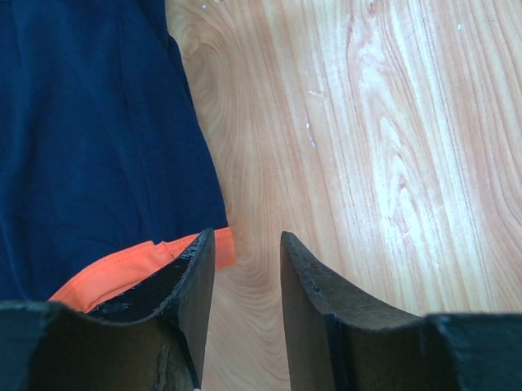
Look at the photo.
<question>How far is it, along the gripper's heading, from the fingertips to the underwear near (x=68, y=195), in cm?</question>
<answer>4.1 centimeters</answer>
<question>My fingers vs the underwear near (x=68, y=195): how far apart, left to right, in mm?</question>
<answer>Left 98 millimeters</answer>
